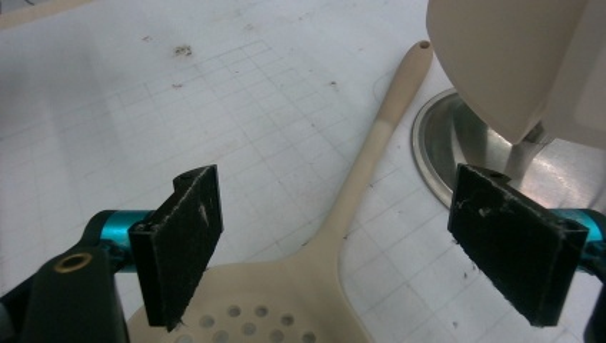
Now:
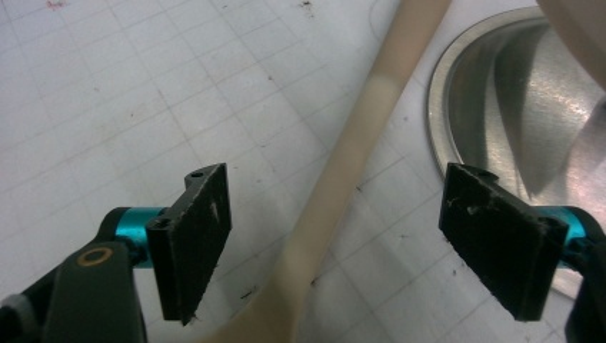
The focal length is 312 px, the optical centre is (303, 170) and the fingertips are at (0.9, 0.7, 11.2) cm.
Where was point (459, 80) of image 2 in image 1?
[430, 125]
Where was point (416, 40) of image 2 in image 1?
[401, 101]
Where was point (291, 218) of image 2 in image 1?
[329, 203]
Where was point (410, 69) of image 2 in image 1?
[399, 117]
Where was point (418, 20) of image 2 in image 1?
[402, 90]
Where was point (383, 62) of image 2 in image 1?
[382, 113]
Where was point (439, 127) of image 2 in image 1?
[420, 151]
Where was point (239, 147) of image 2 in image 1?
[295, 164]
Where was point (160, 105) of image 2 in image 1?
[246, 140]
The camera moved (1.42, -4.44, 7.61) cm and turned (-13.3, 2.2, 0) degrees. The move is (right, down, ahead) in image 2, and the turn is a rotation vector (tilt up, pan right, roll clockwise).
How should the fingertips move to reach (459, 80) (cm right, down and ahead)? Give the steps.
In image 1: (430, 125)
Lens distortion: small
With the camera's turn undone = (430, 125) rotated by (13.3, -2.2, 0) degrees = (424, 48)
Shift in x = 424 - 459 = -35 px
Pixels from centre = 424 - 303 = 121 px
Depth = (focal length · move right - pixels from centre · move ahead) / shift = (312 · 1.42 - 121 · 7.61) / (-35) = (443.04 - 920.81) / (-35) = -477.77 / (-35) = 13.7 cm
Right of the camera = (x - centre x) · depth / focal length = (459 - 303) · 13.7 / 312 = 6.8 cm
Down from the camera = (y - centre y) · depth / focal length = (80 - 170) · 13.7 / 312 = -4.0 cm
From the fingertips = (right, down, depth) - fingertips = (6.8, -4.0, 13.7) - (0.9, 0.7, 11.2) = (5.9, -4.7, 2.5) cm
Between the fingers? no
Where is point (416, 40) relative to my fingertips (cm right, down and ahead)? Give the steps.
In image 1: (401, 101)
Lens distortion: small
With the camera's turn undone = (401, 101) rotated by (13.3, -2.2, 0) degrees = (396, 21)
Shift in x = 396 - 416 = -20 px
Pixels from centre = 396 - 303 = 93 px
Depth = (focal length · move right - pixels from centre · move ahead) / shift = (312 · 1.42 - 93 · 7.61) / (-20) = (443.04 - 707.73) / (-20) = -264.69 / (-20) = 13.2 cm
Right of the camera = (x - centre x) · depth / focal length = (416 - 303) · 13.2 / 312 = 4.8 cm
Down from the camera = (y - centre y) · depth / focal length = (40 - 170) · 13.2 / 312 = -5.5 cm
From the fingertips = (right, down, depth) - fingertips = (4.8, -5.5, 13.2) - (0.9, 0.7, 11.2) = (3.9, -6.2, 2.0) cm
Between the fingers? no
